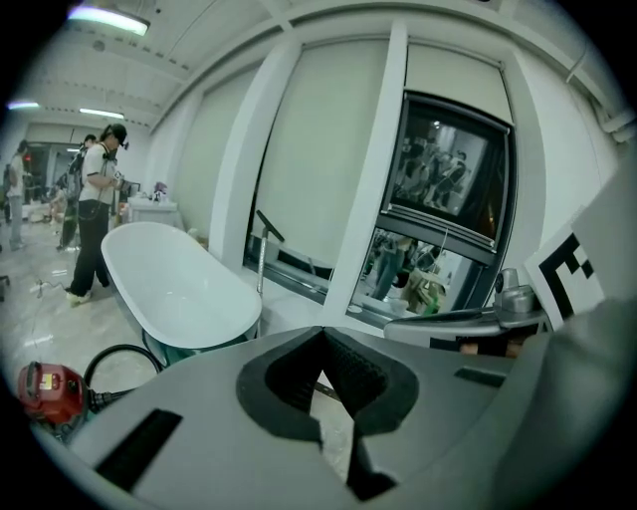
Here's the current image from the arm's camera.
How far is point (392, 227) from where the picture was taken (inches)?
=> 30.6 in
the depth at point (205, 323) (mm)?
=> 780 mm
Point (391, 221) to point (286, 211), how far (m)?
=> 0.669 m
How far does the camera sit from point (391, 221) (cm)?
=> 77.6 cm
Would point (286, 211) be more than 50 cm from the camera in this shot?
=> yes
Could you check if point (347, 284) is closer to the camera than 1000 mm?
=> yes
